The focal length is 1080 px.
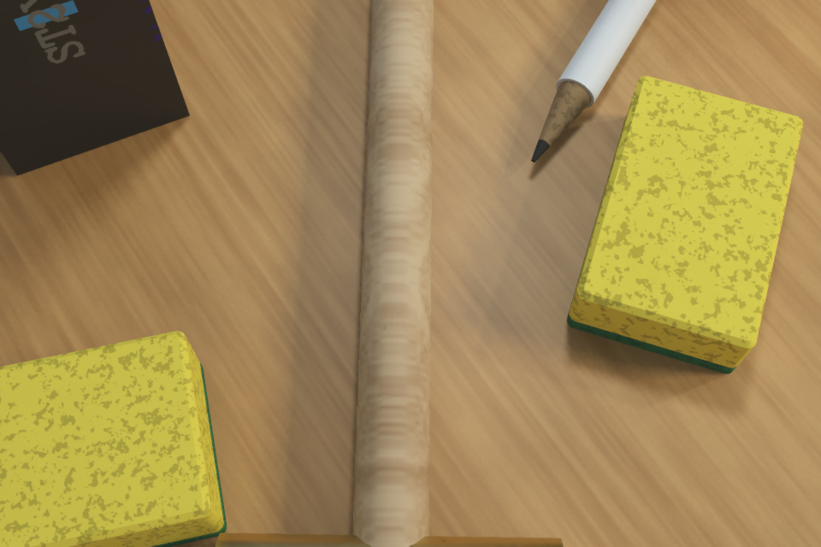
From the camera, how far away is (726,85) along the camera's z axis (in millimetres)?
440

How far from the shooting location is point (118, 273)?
0.407m

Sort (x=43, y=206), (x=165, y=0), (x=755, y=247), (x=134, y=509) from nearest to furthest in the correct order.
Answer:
(x=134, y=509) < (x=755, y=247) < (x=43, y=206) < (x=165, y=0)

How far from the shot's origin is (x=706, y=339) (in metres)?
0.368

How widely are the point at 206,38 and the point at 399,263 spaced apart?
5.59 inches

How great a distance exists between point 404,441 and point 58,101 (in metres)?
0.176

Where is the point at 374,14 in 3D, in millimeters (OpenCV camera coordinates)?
(-14, -103, 431)

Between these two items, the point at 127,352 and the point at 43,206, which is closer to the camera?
the point at 127,352

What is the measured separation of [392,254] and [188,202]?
0.090 metres

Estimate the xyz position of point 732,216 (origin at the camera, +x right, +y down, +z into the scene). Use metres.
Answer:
(0.113, -0.020, 0.382)

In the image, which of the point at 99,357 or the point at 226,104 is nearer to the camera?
the point at 99,357

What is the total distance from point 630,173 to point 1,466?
0.768 ft

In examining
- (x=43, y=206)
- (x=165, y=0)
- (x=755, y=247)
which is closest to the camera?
(x=755, y=247)

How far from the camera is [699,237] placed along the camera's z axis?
0.379m

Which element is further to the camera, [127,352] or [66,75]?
[66,75]

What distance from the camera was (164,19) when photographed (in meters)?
0.453

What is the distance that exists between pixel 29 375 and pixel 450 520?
14.8 cm

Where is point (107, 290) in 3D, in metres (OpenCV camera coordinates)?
(-0.113, 0.006, 0.404)

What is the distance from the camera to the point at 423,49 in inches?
16.56

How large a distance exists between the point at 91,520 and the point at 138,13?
0.169m

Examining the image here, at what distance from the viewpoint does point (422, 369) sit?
1.214 ft

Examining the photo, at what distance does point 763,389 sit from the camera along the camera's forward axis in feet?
1.274

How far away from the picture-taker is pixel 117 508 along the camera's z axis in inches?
13.24
